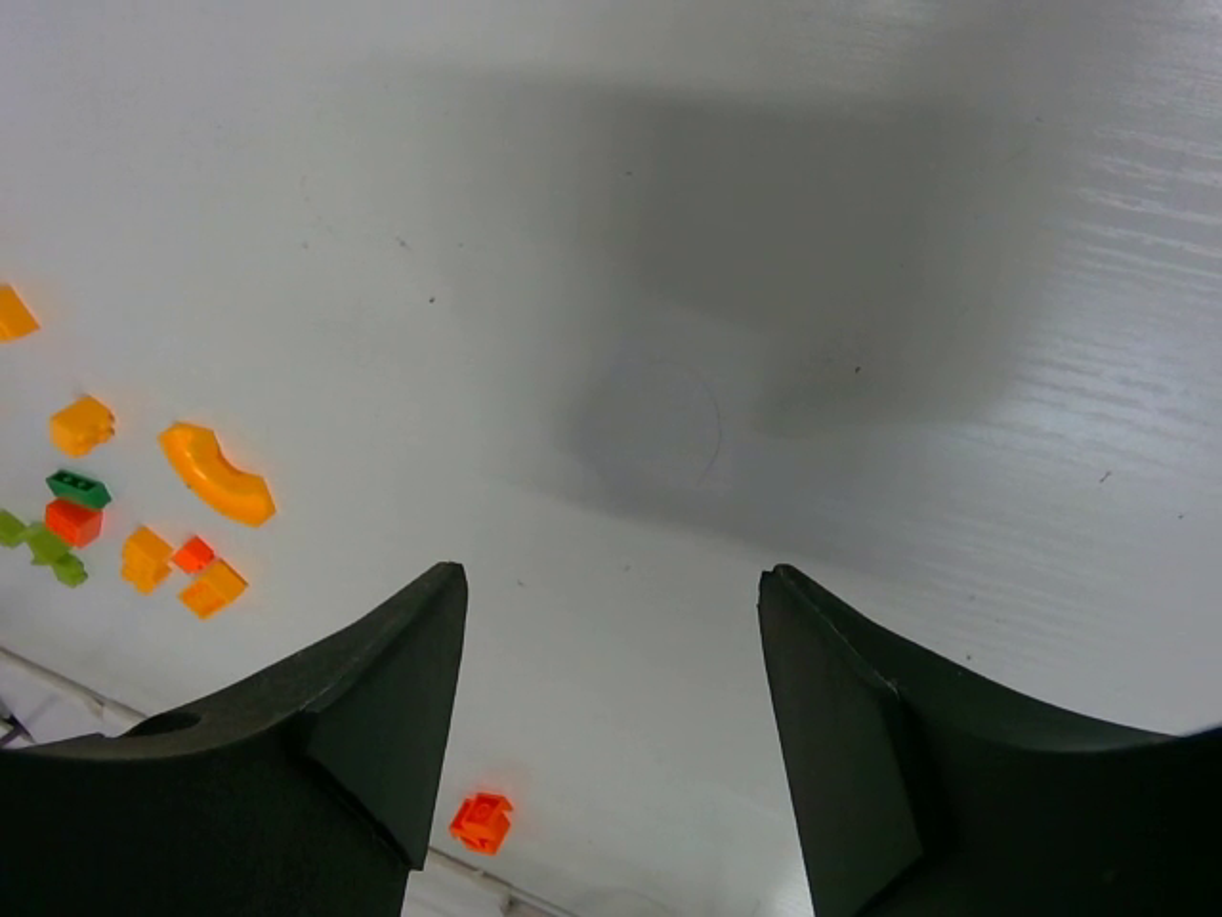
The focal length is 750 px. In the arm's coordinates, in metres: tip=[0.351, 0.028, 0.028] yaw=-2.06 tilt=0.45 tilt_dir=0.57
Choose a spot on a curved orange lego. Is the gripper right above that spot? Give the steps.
Curved orange lego: pixel (239, 495)
Where the gripper would land: (683, 455)
Error right in the image: about -0.156 m
Error up in the image: about -0.056 m
Image right, in the arm's axes = (cos(yaw), sin(yaw)) = (cos(-2.06), sin(-2.06)) = (-0.470, -0.883)
Image up, in the arm's axes = (-sin(yaw), cos(yaw)) = (0.883, -0.470)
Move = error right * image right + error up * image up = -0.156 * (-0.470, -0.883) + (-0.056) * (0.883, -0.470) = (0.024, 0.164) m
Target = tip + move = (0.351, 0.028) + (0.024, 0.164) = (0.375, 0.192) m
Distance to move = sqrt(0.024^2 + 0.164^2) = 0.166 m
Lined up (within 0.02 m)? 0.166 >= 0.02, so no
